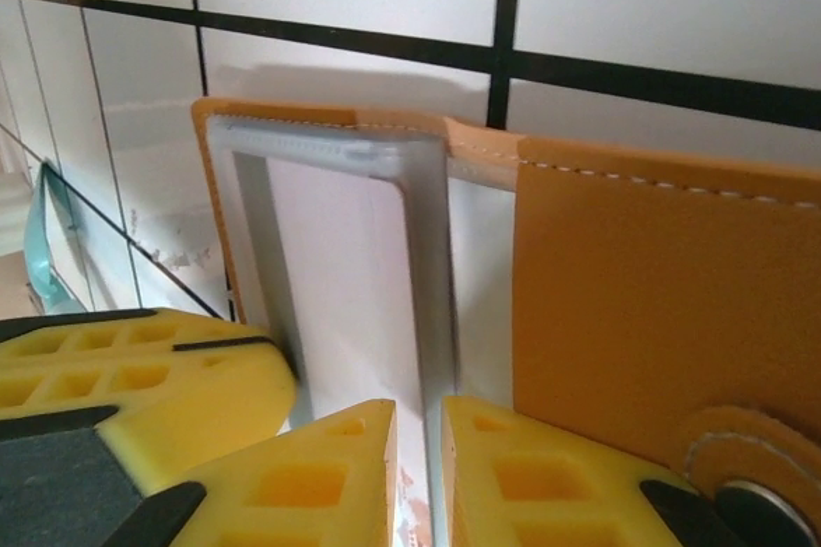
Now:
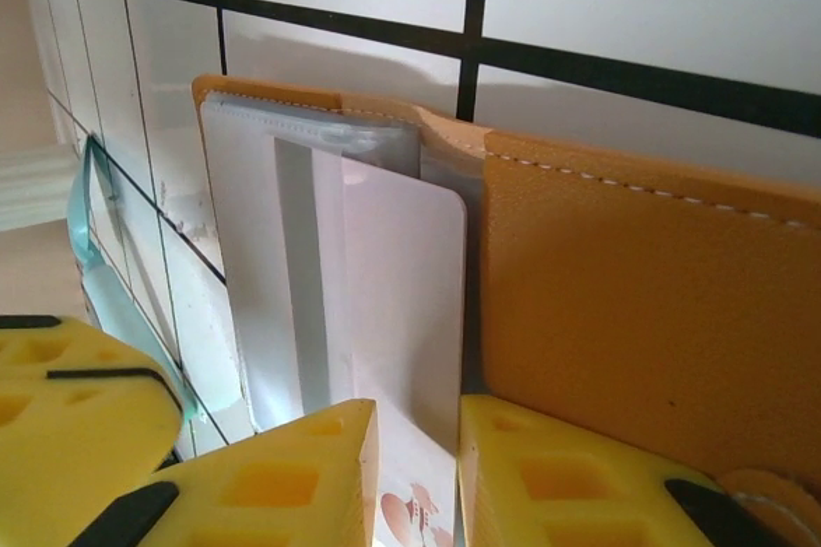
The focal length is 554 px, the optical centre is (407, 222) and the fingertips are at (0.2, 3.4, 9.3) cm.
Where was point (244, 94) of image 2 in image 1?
[248, 115]
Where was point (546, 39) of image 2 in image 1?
[582, 51]
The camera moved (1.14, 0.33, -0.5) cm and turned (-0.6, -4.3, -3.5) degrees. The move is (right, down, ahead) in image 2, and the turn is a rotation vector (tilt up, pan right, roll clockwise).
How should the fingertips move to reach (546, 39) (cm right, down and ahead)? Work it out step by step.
In image 1: (582, 51)
Lens distortion: small
Without the rotation = (582, 51) rotated by (0.6, 4.3, 3.5) degrees = (640, 52)
Parallax in x = 640 - 546 = 94 px
Pixels from centre = 640 - 407 = 233 px
Depth = (focal length × move right - pixels from centre × move ahead) / parallax = (554 × 1.14 - 233 × (-0.5)) / 94 = (631.56 - (-116.5)) / 94 = 748.06 / 94 = 8.0 cm
Right of the camera = (x - centre x) × depth / focal length = (546 - 407) × 8.0 / 554 = 2.0 cm
Down from the camera = (y - centre y) × depth / focal length = (39 - 222) × 8.0 / 554 = -2.6 cm
Offset = (right, down, depth) - fingertips = (2.0, -2.6, 8.0) - (0.2, 3.4, 9.3) = (1.8, -6.0, -1.3) cm
Between the fingers? no
